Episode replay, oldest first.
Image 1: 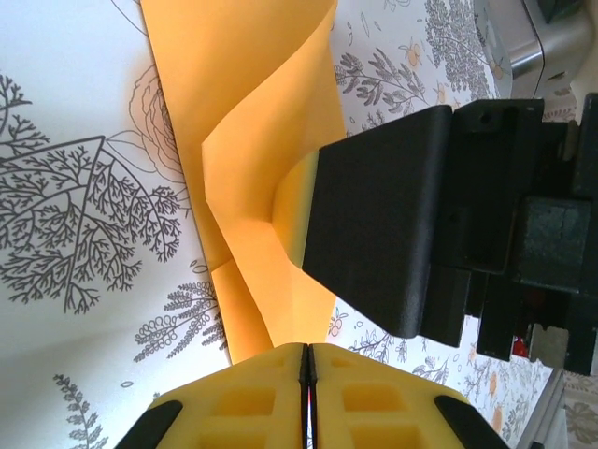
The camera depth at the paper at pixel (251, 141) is 13.5 centimetres.
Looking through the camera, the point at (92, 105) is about 10.0 centimetres away.
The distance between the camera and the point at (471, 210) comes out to 9.3 centimetres.
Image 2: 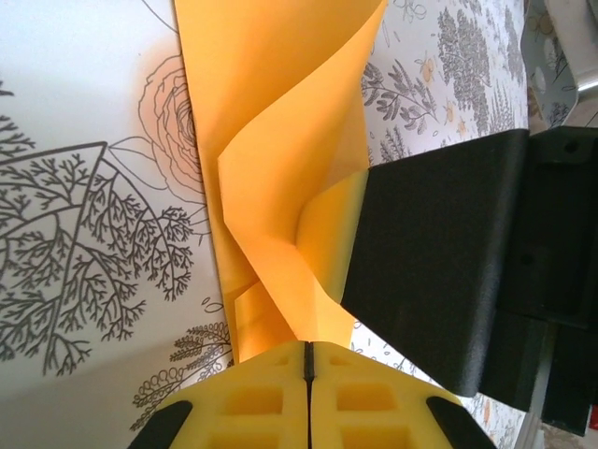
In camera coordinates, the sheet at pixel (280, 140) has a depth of 11.5 centimetres.
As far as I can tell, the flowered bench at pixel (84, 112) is 7.6 centimetres from the camera.
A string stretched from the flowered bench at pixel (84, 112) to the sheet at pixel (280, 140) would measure 5.5 centimetres.
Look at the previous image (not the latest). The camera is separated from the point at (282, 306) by 14.7 centimetres.
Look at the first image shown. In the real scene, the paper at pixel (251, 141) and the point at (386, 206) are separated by 6.2 centimetres, point to point.
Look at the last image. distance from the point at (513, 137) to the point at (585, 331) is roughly 4.6 centimetres
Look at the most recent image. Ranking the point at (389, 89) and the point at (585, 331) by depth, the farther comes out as the point at (389, 89).
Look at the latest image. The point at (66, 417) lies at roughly 7.3 centimetres from the camera.
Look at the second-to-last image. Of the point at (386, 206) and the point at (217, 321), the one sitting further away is the point at (217, 321).
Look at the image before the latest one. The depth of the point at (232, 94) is 13.4 centimetres.
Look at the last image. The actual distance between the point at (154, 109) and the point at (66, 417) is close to 7.0 centimetres.
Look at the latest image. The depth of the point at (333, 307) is 13.7 centimetres.
